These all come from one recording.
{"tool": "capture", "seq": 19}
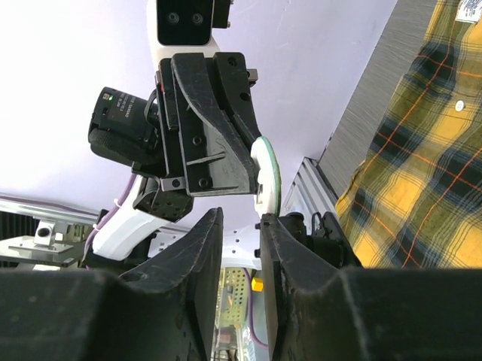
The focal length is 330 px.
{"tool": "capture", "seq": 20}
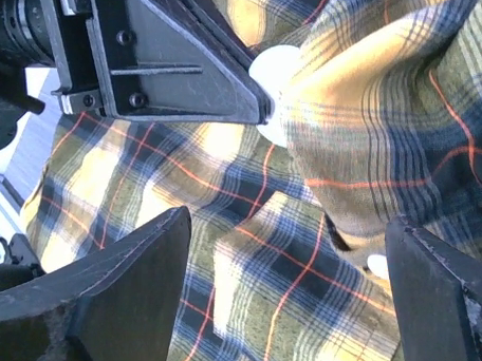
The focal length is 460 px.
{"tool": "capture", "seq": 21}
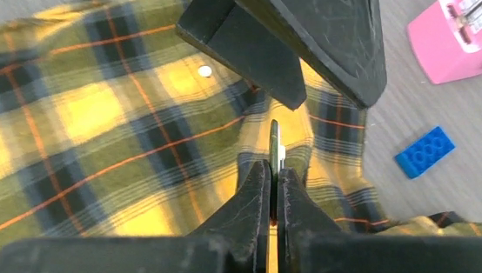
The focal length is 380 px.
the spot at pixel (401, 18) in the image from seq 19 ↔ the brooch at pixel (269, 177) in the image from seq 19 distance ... 542 mm.
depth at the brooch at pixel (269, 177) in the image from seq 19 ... 157 mm.
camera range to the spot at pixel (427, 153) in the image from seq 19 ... 387 mm.
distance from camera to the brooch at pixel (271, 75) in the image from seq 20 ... 190 mm.
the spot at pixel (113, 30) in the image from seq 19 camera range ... 617 mm.
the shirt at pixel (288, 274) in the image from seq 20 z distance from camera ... 304 mm.
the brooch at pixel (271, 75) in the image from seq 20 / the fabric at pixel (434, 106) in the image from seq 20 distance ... 71 mm.
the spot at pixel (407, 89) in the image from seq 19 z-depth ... 427 mm.
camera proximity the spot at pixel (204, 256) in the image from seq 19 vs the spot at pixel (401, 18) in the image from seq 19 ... The spot at pixel (204, 256) in the image from seq 19.
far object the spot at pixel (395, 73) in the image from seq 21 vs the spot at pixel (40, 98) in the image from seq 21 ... The spot at pixel (395, 73) in the image from seq 21.
